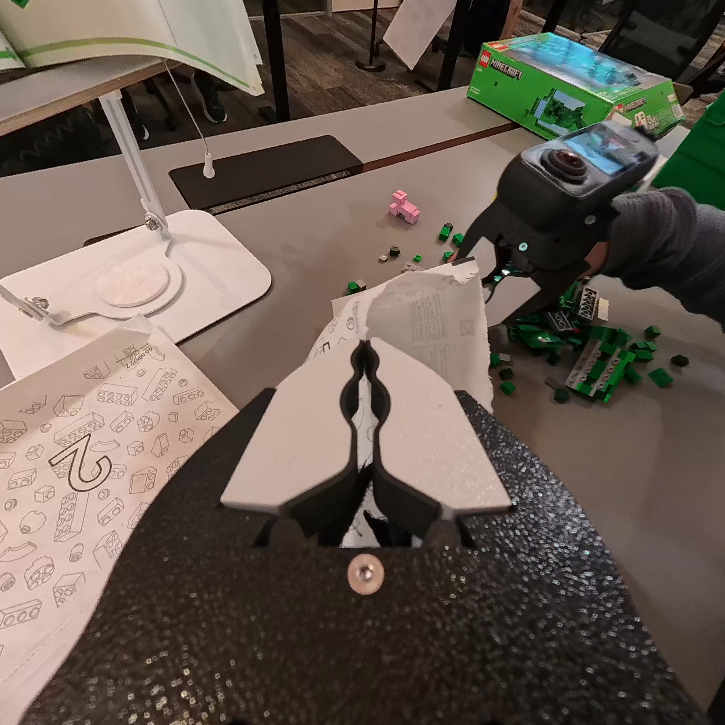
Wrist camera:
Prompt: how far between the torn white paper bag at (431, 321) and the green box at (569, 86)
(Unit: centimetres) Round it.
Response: 62cm

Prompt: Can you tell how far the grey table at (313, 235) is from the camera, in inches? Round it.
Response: 15in

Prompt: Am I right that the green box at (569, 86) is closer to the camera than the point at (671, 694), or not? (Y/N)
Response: N

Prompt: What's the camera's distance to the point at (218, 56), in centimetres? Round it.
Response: 21cm

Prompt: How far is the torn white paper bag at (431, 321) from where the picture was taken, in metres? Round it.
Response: 0.15m

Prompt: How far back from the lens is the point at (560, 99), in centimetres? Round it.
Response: 51cm

